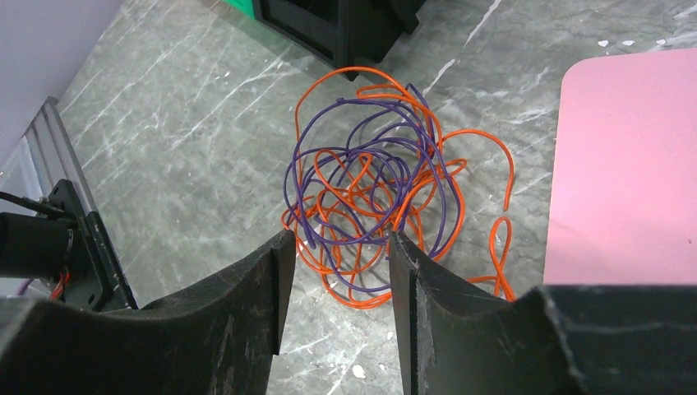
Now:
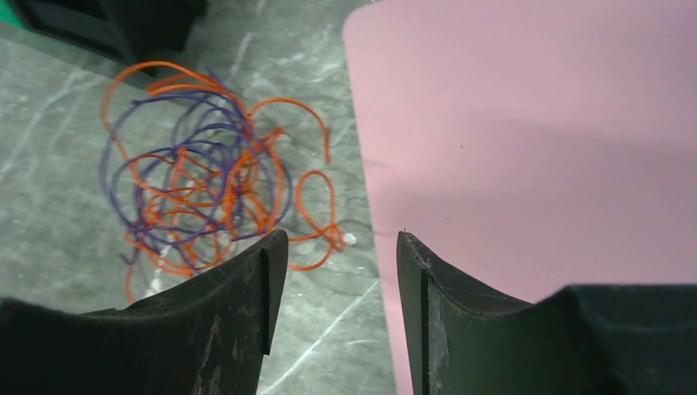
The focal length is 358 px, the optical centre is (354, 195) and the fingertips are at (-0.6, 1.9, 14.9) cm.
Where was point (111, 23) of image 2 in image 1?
[337, 28]
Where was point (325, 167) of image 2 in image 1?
[500, 213]
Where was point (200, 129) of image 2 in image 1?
[378, 139]
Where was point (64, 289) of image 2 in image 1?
[208, 245]
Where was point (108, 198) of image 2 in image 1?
[269, 177]
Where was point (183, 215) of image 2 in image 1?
[334, 214]
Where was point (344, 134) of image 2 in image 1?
[533, 186]
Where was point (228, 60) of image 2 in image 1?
[422, 80]
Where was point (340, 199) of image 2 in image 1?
[509, 253]
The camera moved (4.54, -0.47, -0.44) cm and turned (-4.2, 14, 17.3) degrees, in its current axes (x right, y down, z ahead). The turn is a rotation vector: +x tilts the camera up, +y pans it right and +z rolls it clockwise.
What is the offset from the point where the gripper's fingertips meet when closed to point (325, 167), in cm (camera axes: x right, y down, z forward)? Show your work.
Match in image 1: (500, 213)
Lens distortion: small
Corrected for the turn = (500, 213) rotated by (4.2, -14, -17.3) degrees = (402, 158)
Parallax in x = 402 - 325 = 77 px
Pixels from centre = 402 - 354 = 48 px
Depth = (focal length * move right - pixels from centre * move ahead) / parallax = (358 * 4.54 - 48 * (-0.44)) / 77 = (1625.32 - (-21.12)) / 77 = 1646.44 / 77 = 21.4 cm
Right of the camera = (x - centre x) * depth / focal length = (325 - 354) * 21.4 / 358 = -1.7 cm
Down from the camera = (y - centre y) * depth / focal length = (167 - 195) * 21.4 / 358 = -1.7 cm
Offset = (right, down, depth) - fingertips = (-1.7, -1.7, 21.4) - (-0.6, 1.9, 14.9) = (-1.1, -3.6, 6.5) cm
Between the fingers? no
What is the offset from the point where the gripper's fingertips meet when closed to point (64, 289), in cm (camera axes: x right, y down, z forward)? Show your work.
Match in image 1: (208, 245)
Lens distortion: too large to triangulate
Depth ~ 26.7 cm
Right of the camera ~ -22.0 cm
Down from the camera ~ 7.1 cm
Offset = (right, down, depth) - fingertips = (-22.0, 7.1, 26.7) - (-0.6, 1.9, 14.9) = (-21.4, 5.2, 11.8) cm
Between the fingers? no
